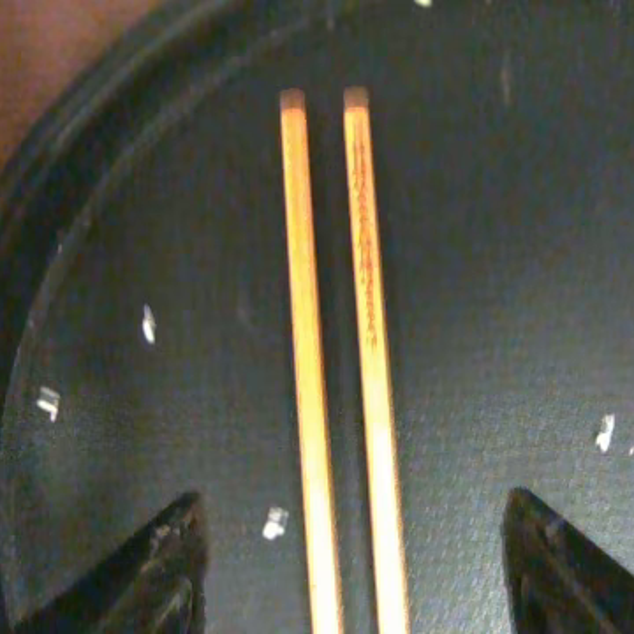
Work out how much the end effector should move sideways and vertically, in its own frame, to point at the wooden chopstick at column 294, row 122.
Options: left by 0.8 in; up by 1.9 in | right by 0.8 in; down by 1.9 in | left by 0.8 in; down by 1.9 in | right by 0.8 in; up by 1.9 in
left by 0.8 in; up by 1.9 in
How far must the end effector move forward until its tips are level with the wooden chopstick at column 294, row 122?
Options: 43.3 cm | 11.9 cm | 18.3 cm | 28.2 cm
11.9 cm
